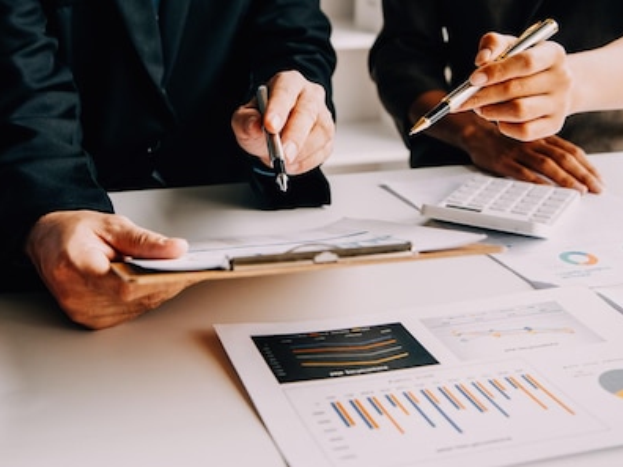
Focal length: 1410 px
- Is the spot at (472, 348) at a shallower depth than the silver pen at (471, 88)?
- Yes
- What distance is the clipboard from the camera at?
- 0.812 meters
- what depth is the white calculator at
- 1.053 meters
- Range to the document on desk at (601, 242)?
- 1.015 meters
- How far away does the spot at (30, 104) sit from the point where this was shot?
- 1.013 meters
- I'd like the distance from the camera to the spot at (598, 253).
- 0.995 meters
